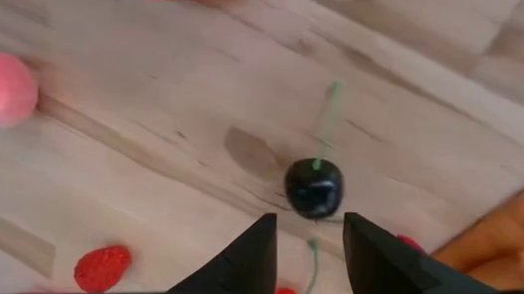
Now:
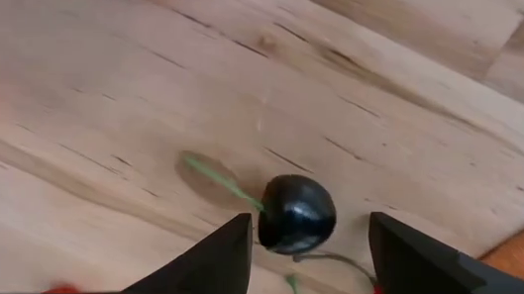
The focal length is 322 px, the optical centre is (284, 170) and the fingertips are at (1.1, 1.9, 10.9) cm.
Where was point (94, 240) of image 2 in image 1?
[149, 203]
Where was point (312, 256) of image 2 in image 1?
[329, 221]
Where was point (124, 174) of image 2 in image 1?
[181, 147]
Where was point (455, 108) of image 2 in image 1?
[449, 98]
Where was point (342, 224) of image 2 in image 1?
[355, 192]
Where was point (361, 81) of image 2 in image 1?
[376, 76]
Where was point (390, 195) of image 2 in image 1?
[396, 168]
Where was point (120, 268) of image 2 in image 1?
[167, 230]
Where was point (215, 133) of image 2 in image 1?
[259, 114]
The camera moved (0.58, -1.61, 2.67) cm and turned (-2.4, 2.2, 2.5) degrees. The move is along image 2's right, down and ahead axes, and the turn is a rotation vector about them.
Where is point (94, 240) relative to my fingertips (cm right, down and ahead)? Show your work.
Match in image 1: (149, 203)
Lens distortion: small
Corrected for the turn = (149, 203) rotated by (2.4, -2.2, -2.5) degrees = (136, 196)
Disparity in y = 196 - 240 = -44 px
Pixels from centre = 196 - 170 = 26 px
Depth = (focal length · move down - pixels from centre · move ahead) / disparity = (322 · (-1.61) - 26 · 2.67) / (-44) = (-518.42 - 69.42) / (-44) = -587.84 / (-44) = 13.4 cm
Right of the camera = (x - centre x) · depth / focal length = (94 - 284) · 13.4 / 322 = -7.9 cm
Down from the camera = (y - centre y) · depth / focal length = (240 - 170) · 13.4 / 322 = 2.9 cm
Offset = (right, down, depth) - fingertips = (-7.9, 2.9, 13.4) - (1.1, 1.9, 10.9) = (-9.0, 1.0, 2.5) cm
If I closed now, would that point be between the fingertips? no
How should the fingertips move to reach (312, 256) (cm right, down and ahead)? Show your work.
Match in image 1: (329, 221)
Lens distortion: small
Corrected for the turn = (329, 221) rotated by (2.4, -2.2, -2.5) degrees = (318, 205)
Disparity in y = 205 - 256 = -51 px
Pixels from centre = 205 - 170 = 35 px
Depth = (focal length · move down - pixels from centre · move ahead) / disparity = (322 · (-1.61) - 35 · 2.67) / (-51) = (-518.42 - 93.45) / (-51) = -611.87 / (-51) = 12.0 cm
Right of the camera = (x - centre x) · depth / focal length = (312 - 284) · 12.0 / 322 = 1.0 cm
Down from the camera = (y - centre y) · depth / focal length = (256 - 170) · 12.0 / 322 = 3.2 cm
Offset = (right, down, depth) - fingertips = (1.0, 3.2, 12.0) - (1.1, 1.9, 10.9) = (-0.1, 1.3, 1.1) cm
If I closed now, would that point be between the fingertips? maybe
